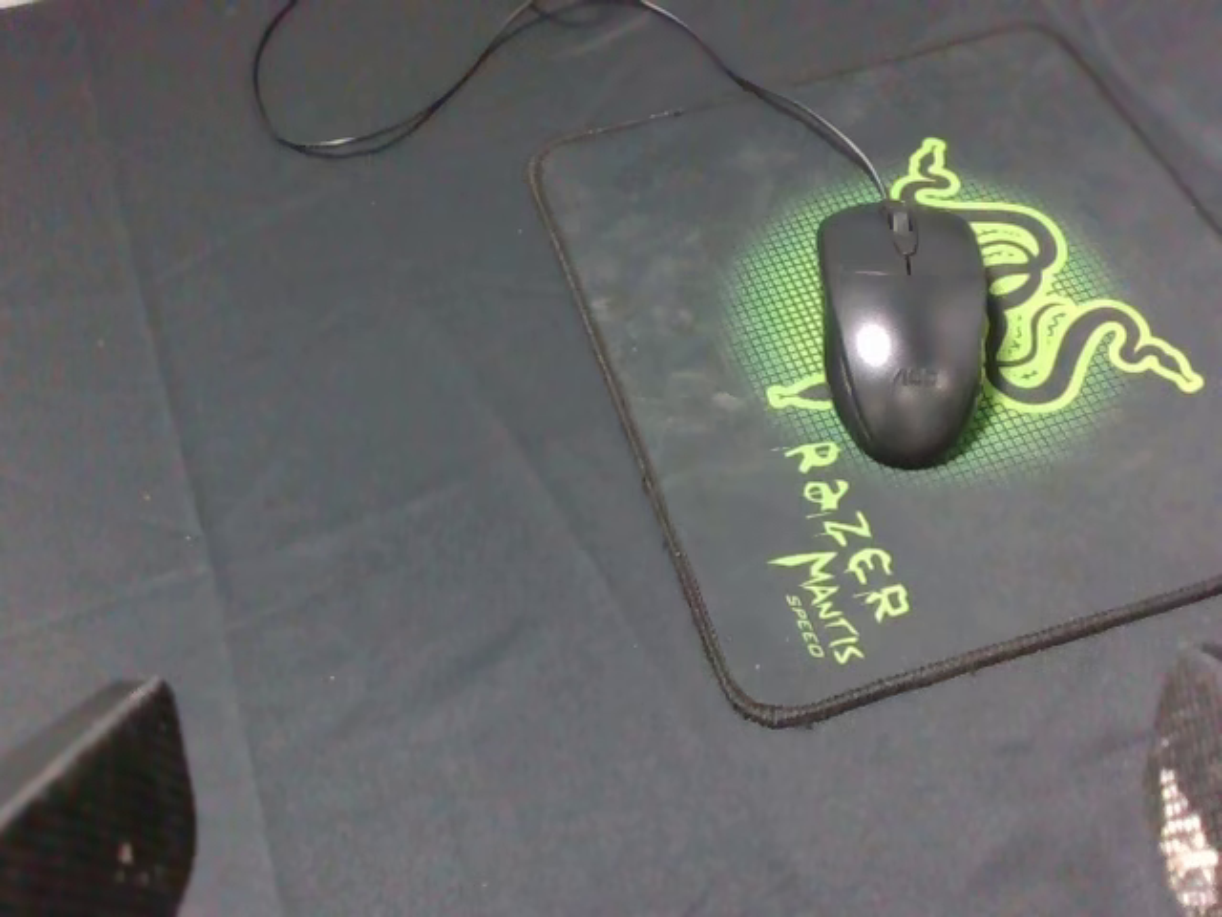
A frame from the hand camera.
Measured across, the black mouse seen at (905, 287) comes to 0.05 metres.
